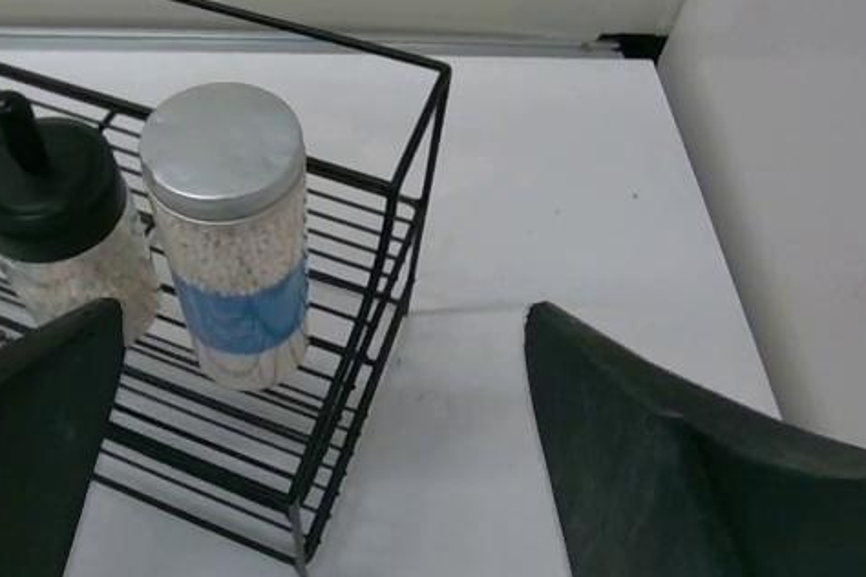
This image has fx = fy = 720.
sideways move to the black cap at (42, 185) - Left 11.6 centimeters.
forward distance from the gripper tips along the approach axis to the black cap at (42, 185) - 11.2 centimeters.
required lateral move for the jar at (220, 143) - Left.
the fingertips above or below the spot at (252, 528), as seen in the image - Above.
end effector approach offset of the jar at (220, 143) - 9.9 centimeters.
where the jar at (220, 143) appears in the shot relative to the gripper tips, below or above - Above.
